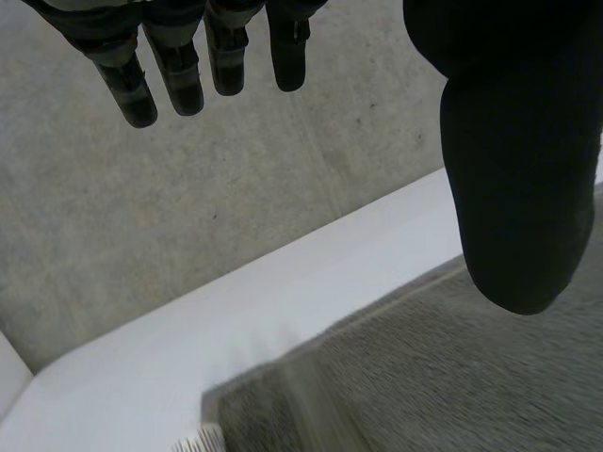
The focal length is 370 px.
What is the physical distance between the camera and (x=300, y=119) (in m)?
0.647

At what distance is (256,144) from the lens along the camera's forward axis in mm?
631

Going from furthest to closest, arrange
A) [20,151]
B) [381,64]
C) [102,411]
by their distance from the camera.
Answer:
[381,64]
[20,151]
[102,411]

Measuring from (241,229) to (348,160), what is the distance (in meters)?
0.233

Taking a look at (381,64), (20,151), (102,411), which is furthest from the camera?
(381,64)

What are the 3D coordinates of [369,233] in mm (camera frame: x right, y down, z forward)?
(110, 6, 606)

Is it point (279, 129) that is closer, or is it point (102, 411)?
point (102, 411)

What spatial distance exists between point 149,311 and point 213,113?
0.345 meters

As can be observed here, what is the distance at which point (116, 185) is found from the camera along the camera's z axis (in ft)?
1.884

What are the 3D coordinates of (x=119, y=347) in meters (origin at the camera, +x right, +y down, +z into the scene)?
(-0.270, 0.174, 0.541)

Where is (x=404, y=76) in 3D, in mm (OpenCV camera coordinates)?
(193, -288, 695)

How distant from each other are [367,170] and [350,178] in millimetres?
40

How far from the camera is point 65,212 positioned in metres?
0.558

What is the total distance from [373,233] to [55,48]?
54.1cm

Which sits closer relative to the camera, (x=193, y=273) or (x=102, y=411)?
(x=102, y=411)

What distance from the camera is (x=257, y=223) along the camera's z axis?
25.73 inches

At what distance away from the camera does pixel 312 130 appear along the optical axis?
0.658 m

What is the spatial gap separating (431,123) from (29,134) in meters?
0.684

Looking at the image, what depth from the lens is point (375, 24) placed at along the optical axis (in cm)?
66.0

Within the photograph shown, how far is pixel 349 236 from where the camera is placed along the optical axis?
0.616 meters

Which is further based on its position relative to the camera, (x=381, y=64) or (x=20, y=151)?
(x=381, y=64)

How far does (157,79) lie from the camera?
567 millimetres

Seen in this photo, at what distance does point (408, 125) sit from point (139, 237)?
0.528 metres
